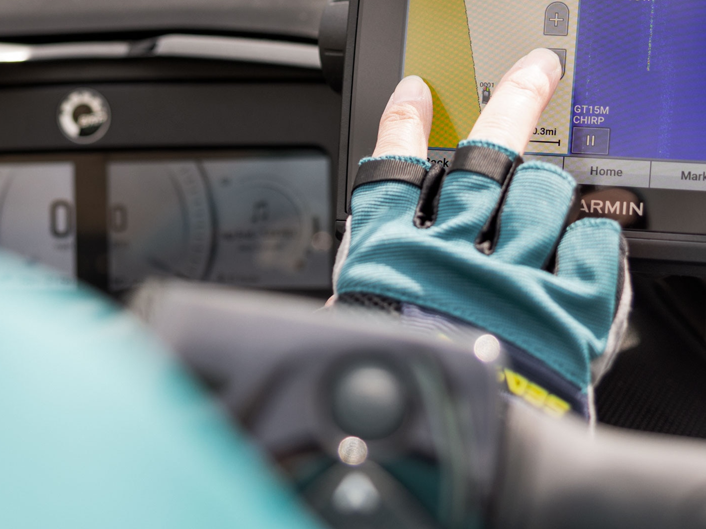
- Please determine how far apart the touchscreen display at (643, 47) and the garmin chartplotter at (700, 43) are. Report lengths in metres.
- roughly 0.024 m
